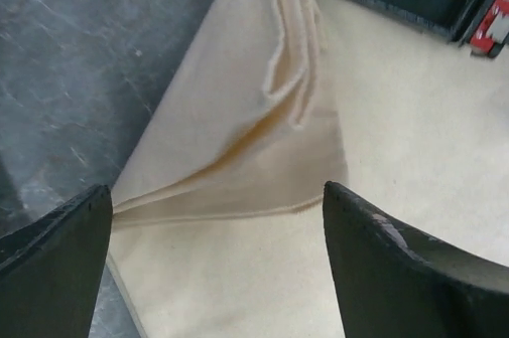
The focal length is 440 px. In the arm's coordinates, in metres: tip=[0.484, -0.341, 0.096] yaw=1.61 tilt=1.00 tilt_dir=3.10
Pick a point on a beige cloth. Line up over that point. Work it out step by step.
Beige cloth: pixel (492, 149)
Spot straight below the gripper: (201, 193)
Gap right in the picture ≈ 0.168 m
Gap up in the picture ≈ 0.023 m
Picture right, in the arm's axes = (cos(yaw), sin(yaw)) = (cos(1.61), sin(1.61)) = (-0.039, 0.999)
Picture up, in the arm's axes = (-sin(yaw), cos(yaw)) = (-0.999, -0.039)
Move = gap right * picture right + gap up * picture up = 0.168 * (-0.039, 0.999) + 0.023 * (-0.999, -0.039) = (-0.030, 0.167) m
Goal = tip + move = (0.484, -0.341) + (-0.030, 0.167) = (0.454, -0.174) m
Length of the move = sqrt((-0.030)^2 + 0.167^2) = 0.170 m
Lined up already (within 0.02 m)? 0.170 >= 0.02, so no
